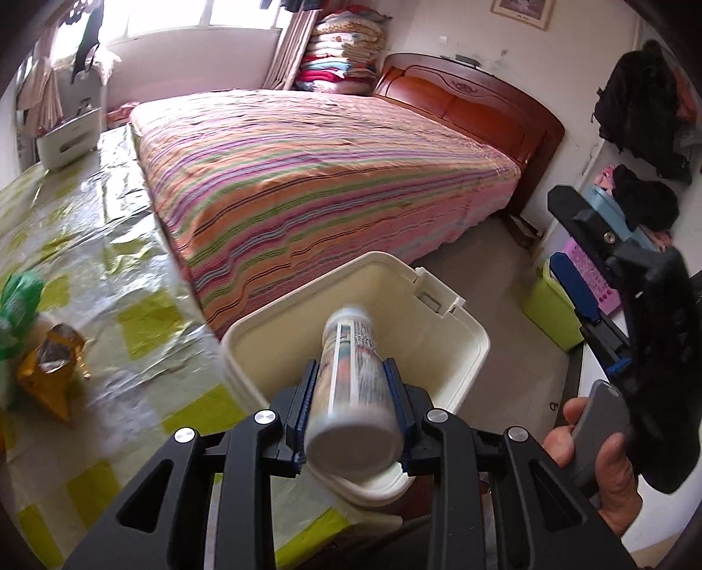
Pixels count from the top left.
**Does the spot at (x=299, y=84) appear deeper in the image than the cream bin located at (x=456, y=351)? Write 1 for yes and 0 for no.**
1

**Does the white bottle located at (x=353, y=395) appear deeper in the image than the table located at (x=132, y=351)? Write 1 for yes and 0 for no.**
0

**Does the spot at (x=408, y=97) appear deeper in the image than the striped bed located at (x=316, y=176)? Write 1 for yes and 0 for no.**
1

**Does the spot at (x=431, y=170) appear deeper in the image than the spot at (x=295, y=170)? Write 1 for yes and 0 for no.**
1

**Does the spot at (x=346, y=275) appear deeper in the image than the spot at (x=242, y=332)? Write 1 for yes and 0 for no.**
1

